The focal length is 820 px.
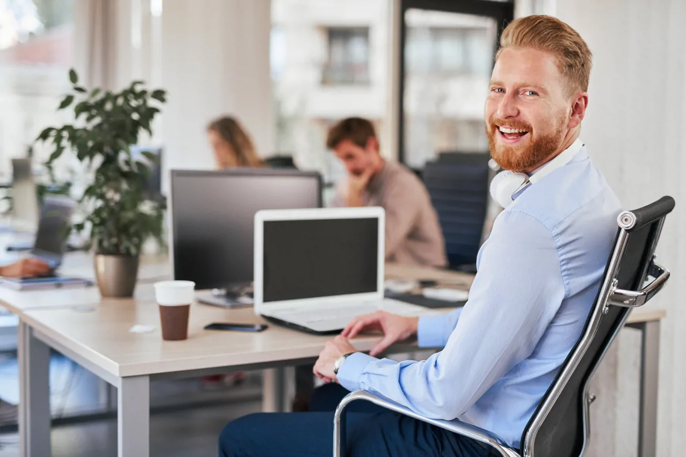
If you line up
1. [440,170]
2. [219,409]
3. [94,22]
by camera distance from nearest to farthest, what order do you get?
[219,409], [440,170], [94,22]

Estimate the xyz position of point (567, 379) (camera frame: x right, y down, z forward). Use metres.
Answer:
(0.39, 0.26, 1.41)

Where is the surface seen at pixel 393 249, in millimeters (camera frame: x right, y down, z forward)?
(239, 100, 3867)

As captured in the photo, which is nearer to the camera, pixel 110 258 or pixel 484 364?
pixel 484 364

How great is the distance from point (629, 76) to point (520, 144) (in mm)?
1205

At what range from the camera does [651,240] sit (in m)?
1.52

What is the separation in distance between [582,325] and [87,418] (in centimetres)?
259

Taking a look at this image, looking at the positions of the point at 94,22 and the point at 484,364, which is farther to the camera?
the point at 94,22

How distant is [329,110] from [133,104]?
4.65m

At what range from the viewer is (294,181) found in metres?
2.67

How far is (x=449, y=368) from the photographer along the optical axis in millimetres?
1438

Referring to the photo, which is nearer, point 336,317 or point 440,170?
point 336,317

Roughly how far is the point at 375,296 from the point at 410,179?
1.59 m

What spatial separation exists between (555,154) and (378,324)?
69 centimetres

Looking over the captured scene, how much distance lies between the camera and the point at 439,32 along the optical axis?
6699mm

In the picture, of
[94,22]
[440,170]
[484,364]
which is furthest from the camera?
[94,22]

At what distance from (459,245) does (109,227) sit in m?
2.18

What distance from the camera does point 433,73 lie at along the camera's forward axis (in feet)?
22.4

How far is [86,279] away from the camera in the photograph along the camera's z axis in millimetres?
2795

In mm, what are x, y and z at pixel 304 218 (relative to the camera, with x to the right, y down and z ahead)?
(-106, -27, 2266)

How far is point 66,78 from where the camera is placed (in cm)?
666

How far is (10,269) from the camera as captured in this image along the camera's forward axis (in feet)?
8.96

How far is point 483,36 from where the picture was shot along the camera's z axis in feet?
22.7
